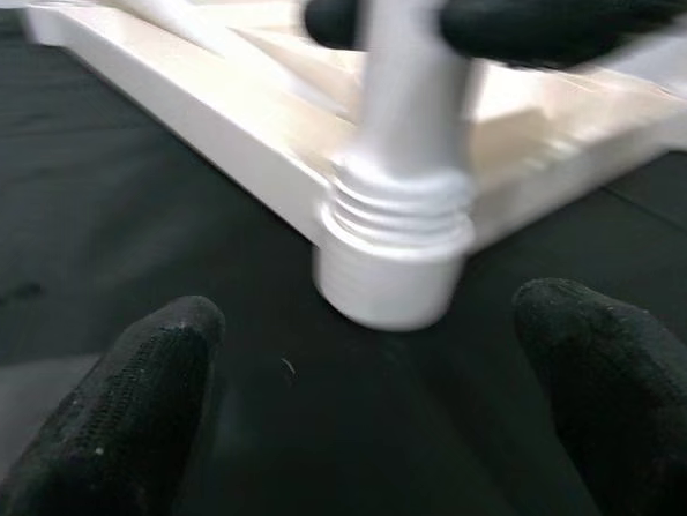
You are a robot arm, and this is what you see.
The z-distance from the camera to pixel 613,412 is 6.9 centimeters.
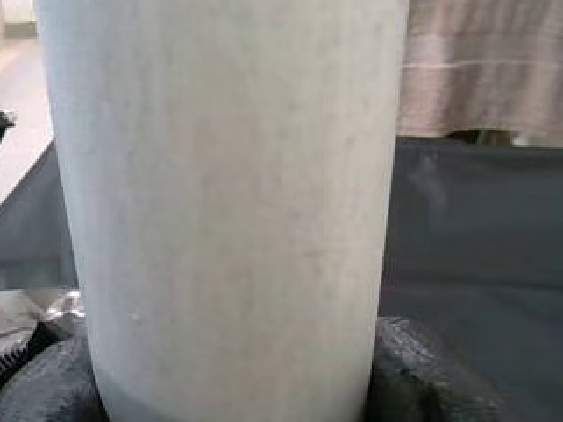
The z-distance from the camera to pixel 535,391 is 28.8 centimeters.
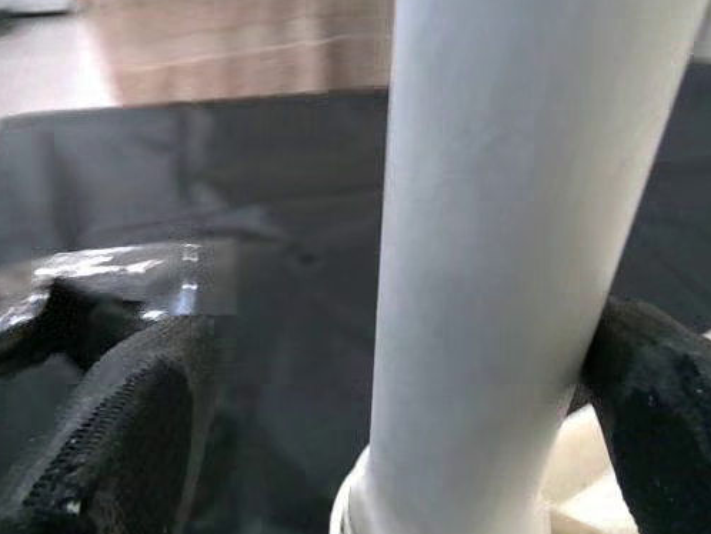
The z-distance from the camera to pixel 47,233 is 32.7 centimeters.
